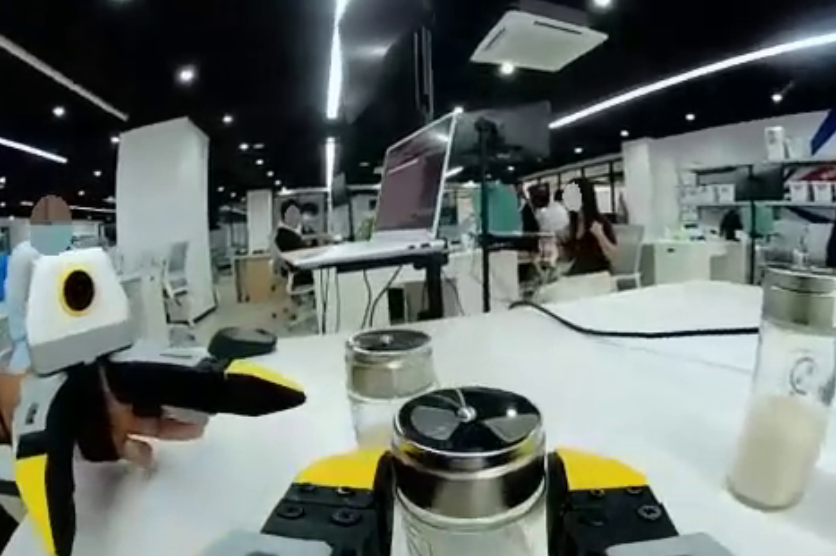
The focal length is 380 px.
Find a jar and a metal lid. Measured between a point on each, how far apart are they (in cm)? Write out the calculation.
Jar: at (389, 360), depth ~ 16.5 cm
Metal lid: at (468, 449), depth ~ 8.9 cm
Offset in the image plane ~ 3.7 cm
Depth offset = 16.5 - 8.9 = 7.6 cm
Total distance = sqrt(offset in the image plane**2 + depth offset**2) = sqrt(3.7**2 + 7.6**2) = 8.5 cm
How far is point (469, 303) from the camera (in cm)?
206.2
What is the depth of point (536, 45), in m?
2.692
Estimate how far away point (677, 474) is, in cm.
17.8
